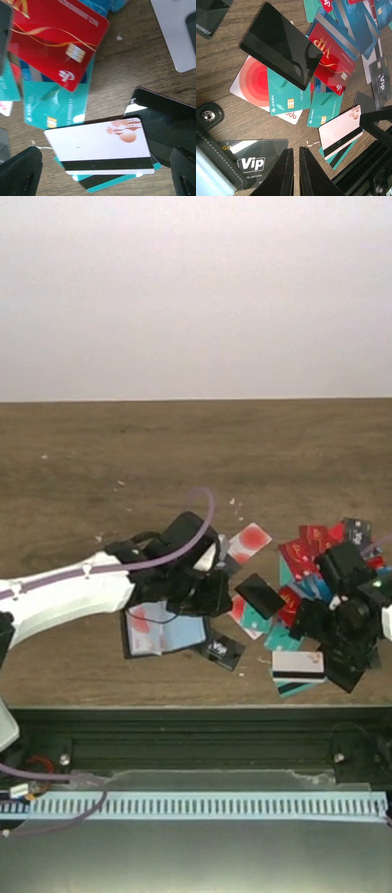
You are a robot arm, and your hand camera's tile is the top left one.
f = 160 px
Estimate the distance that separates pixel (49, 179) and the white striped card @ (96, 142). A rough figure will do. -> About 8 cm.
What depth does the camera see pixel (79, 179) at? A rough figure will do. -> Looks like 16 cm.
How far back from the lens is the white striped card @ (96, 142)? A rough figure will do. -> That's 14 cm.
